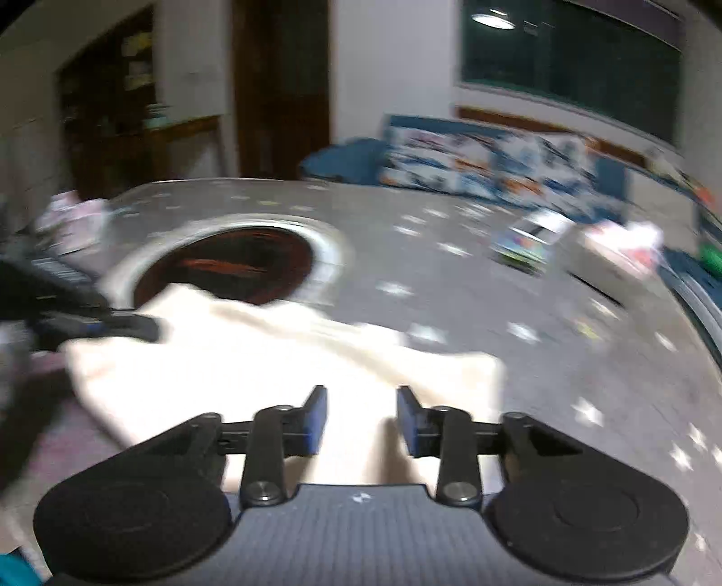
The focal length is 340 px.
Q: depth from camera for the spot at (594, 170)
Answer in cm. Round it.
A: Approx. 152 cm
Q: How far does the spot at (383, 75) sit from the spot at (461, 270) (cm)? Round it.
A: Approx. 202 cm
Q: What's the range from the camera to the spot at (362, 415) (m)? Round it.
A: Approx. 0.19 m
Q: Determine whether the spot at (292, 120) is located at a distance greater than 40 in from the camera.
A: Yes
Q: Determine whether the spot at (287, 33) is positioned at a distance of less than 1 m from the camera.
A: No
